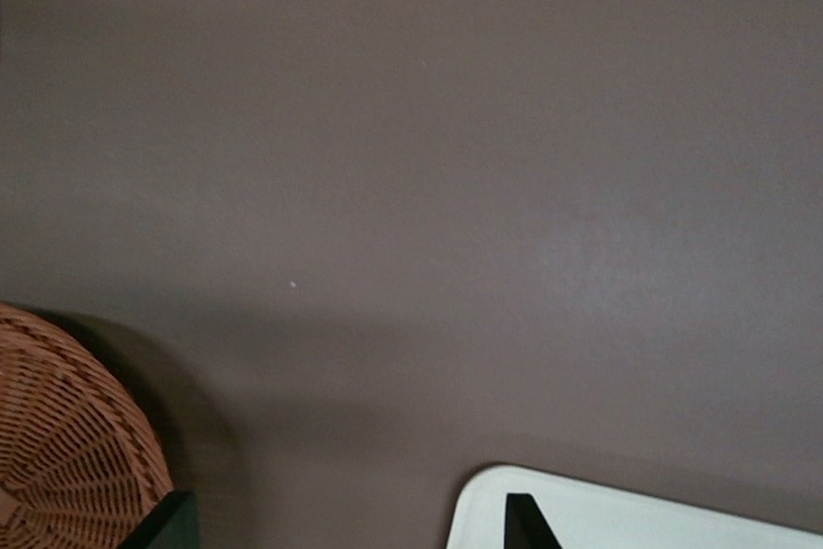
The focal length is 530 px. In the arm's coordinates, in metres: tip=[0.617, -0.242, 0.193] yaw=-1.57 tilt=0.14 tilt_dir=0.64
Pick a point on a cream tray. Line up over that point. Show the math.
Cream tray: at (661, 528)
Spot straight below the gripper: (397, 393)
Offset right in the picture ≈ 0.173 m
Offset up in the picture ≈ -0.090 m
Picture right, in the arm's axes = (cos(yaw), sin(yaw)) = (cos(-1.57), sin(-1.57)) = (0.001, -1.000)
Picture up, in the arm's axes = (-sin(yaw), cos(yaw)) = (1.000, 0.001)
Move = offset right × picture right + offset up × picture up = 0.173 × (0.001, -1.000) + (-0.090) × (1.000, 0.001) = (-0.090, -0.173) m
New position = tip + move = (0.617, -0.242) + (-0.090, -0.173) = (0.527, -0.415) m
Distance to move = √((-0.090)² + (-0.173)²) = 0.195 m
Lined up to begin with (within 0.02 m)? 0.195 ≥ 0.02, so no
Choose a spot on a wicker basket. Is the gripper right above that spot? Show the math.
Wicker basket: at (54, 446)
Spot straight below the gripper: (397, 393)
Offset right in the picture ≈ -0.236 m
Offset up in the picture ≈ -0.036 m
Picture right, in the arm's axes = (cos(yaw), sin(yaw)) = (cos(-1.57), sin(-1.57)) = (0.001, -1.000)
Picture up, in the arm's axes = (-sin(yaw), cos(yaw)) = (1.000, 0.001)
Move = offset right × picture right + offset up × picture up = -0.236 × (0.001, -1.000) + (-0.036) × (1.000, 0.001) = (-0.036, 0.236) m
New position = tip + move = (0.617, -0.242) + (-0.036, 0.236) = (0.581, -0.006) m
Distance to move = √((-0.036)² + 0.236²) = 0.239 m
Lined up (within 0.02 m)? 0.239 ≥ 0.02, so no
